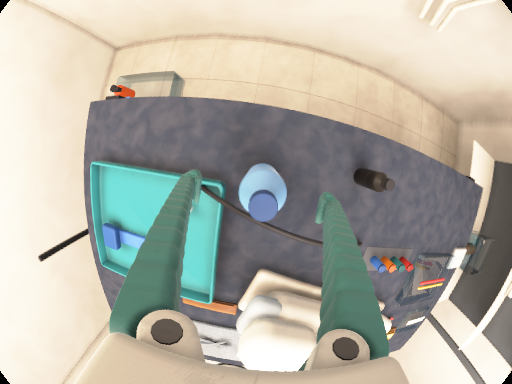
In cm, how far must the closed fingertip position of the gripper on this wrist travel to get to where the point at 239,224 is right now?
18.1

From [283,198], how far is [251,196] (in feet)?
0.210

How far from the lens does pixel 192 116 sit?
1.340 ft

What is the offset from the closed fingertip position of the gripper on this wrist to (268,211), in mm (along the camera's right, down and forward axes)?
(8, 18, -92)

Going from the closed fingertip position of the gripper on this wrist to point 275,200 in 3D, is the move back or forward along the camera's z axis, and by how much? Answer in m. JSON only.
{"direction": "back", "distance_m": 0.095}

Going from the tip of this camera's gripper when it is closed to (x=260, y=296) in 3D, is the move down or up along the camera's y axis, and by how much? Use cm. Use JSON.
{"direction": "down", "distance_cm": 23.5}

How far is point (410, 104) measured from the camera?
100.0 centimetres

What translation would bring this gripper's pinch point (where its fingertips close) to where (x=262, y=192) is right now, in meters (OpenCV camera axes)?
(0.001, -0.004, -0.092)

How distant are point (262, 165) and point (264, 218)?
0.164 metres

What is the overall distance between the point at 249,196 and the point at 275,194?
34 mm

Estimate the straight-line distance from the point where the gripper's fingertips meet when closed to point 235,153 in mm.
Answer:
162

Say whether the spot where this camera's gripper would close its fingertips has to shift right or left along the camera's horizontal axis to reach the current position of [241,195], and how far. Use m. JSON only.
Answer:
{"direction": "left", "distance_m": 0.028}

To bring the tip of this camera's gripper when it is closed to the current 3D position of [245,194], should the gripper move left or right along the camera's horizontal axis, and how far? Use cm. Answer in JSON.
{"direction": "left", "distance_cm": 2.1}

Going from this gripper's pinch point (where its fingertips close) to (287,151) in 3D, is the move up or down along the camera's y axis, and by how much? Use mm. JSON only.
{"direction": "up", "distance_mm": 97}

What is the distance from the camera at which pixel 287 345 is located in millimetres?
274

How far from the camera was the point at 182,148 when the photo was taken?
42.5 centimetres

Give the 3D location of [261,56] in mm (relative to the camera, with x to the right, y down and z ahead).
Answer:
(35, -872, 994)

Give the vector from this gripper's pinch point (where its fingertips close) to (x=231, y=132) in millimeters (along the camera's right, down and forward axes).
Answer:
(-63, -141, 112)

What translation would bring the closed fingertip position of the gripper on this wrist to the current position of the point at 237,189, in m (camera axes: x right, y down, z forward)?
(-0.050, -0.010, 0.139)

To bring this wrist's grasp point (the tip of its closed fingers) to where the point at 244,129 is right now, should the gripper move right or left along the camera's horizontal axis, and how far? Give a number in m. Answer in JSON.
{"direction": "left", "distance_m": 0.033}
